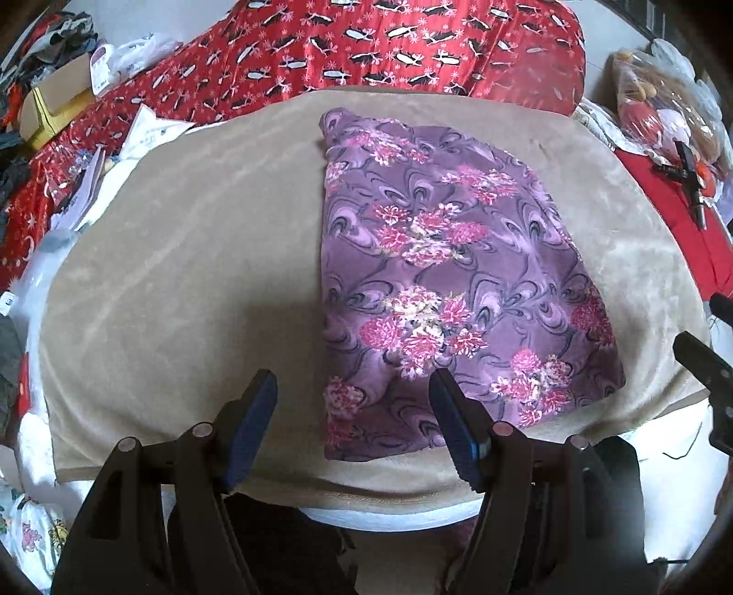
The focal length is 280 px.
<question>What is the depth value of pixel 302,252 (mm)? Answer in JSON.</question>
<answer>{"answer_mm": 219}</answer>
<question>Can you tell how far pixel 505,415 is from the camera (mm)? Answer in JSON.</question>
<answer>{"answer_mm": 143}</answer>
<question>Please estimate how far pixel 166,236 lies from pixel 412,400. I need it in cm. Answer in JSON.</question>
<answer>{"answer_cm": 28.2}</answer>
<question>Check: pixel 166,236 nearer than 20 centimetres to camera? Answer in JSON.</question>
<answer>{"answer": false}</answer>
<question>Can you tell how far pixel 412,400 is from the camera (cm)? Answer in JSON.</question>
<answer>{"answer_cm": 15.0}</answer>
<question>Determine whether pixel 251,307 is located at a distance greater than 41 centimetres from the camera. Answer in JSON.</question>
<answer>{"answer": false}</answer>
